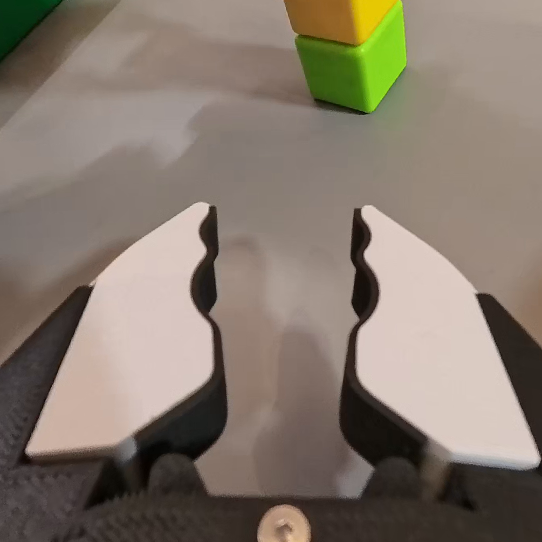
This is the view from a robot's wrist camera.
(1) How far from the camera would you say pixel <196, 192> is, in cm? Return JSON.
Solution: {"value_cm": 24.4}
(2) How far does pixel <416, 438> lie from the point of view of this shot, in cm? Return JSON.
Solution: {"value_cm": 6.7}
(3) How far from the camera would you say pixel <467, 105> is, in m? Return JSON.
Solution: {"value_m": 0.209}
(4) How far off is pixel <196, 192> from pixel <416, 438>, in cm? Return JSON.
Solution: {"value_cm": 20.1}
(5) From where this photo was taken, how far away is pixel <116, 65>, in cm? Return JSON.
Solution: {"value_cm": 32.7}
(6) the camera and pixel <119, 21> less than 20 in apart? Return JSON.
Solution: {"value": true}
